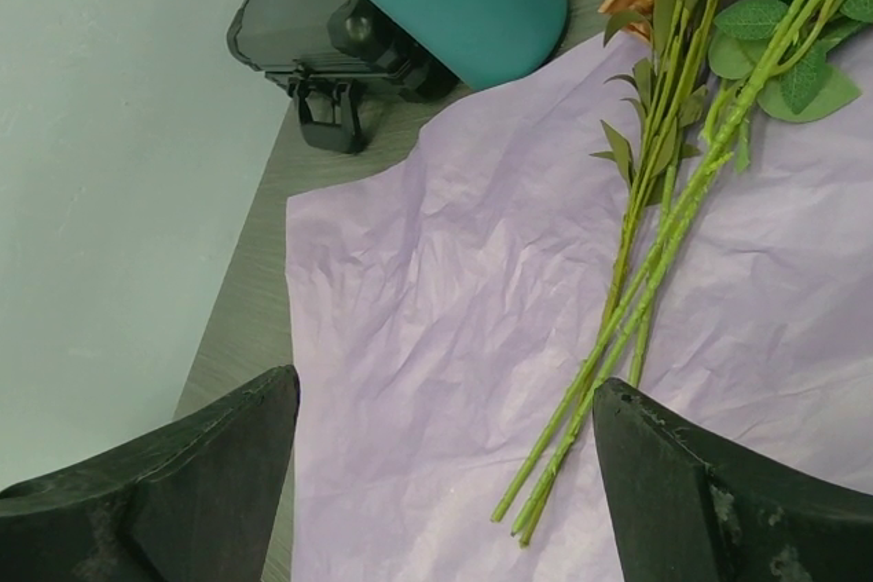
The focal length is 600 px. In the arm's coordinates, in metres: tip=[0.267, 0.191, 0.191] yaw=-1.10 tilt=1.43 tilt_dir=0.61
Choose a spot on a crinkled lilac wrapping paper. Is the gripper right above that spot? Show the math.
Crinkled lilac wrapping paper: at (842, 351)
Spot straight below the gripper: (723, 491)
Error right in the image: about 0.061 m
Error up in the image: about 0.045 m
Image right, in the arm's axes = (cos(yaw), sin(yaw)) = (cos(-1.10), sin(-1.10)) = (0.454, -0.891)
Image up, in the arm's axes = (-sin(yaw), cos(yaw)) = (0.891, 0.454)
Move = error right * image right + error up * image up = 0.061 * (0.454, -0.891) + 0.045 * (0.891, 0.454) = (0.068, -0.034) m
New position = tip + move = (0.267, 0.191) + (0.068, -0.034) = (0.335, 0.157) m
Length of the move = sqrt(0.068^2 + (-0.034)^2) = 0.076 m
Lined up (within 0.02 m)? 0.076 >= 0.02, so no
